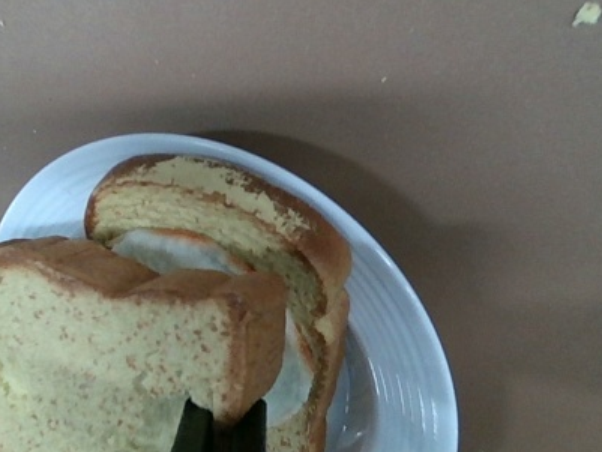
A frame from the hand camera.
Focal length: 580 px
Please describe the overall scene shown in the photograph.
A pale, round plate rests on a plain brownish surface and holds a slice of bread with a white, egg-like filling on it. Another slice of bread is positioned over it at the lower left, with dark gripper tips visible at the bottom edge. A few small crumbs are scattered on the surface.
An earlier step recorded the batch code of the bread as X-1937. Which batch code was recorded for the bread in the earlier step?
The recorded batch code was X-1937.
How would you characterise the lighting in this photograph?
Dim and rather flat
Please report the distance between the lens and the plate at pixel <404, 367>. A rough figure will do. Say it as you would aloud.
two hundred five millimetres
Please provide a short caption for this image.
Bread slices being assembled on a plate
